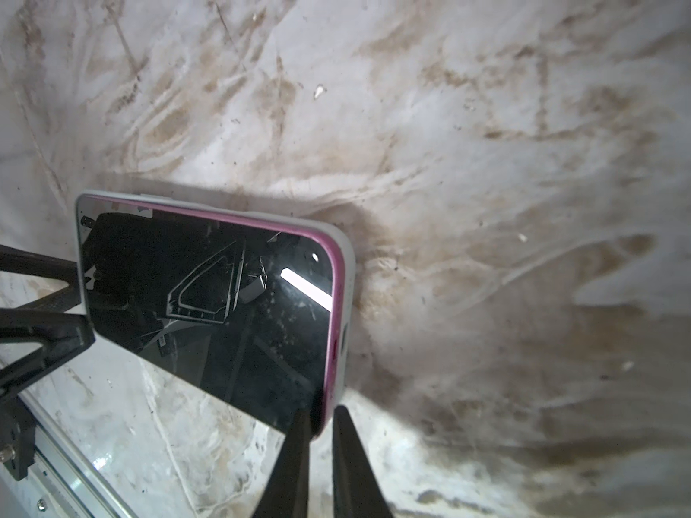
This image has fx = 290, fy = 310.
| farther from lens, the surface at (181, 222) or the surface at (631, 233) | the surface at (181, 222) |
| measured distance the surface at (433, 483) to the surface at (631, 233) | 9.5 centimeters |
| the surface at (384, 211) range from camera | 9.7 centimeters |
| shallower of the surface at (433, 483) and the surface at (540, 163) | the surface at (540, 163) |
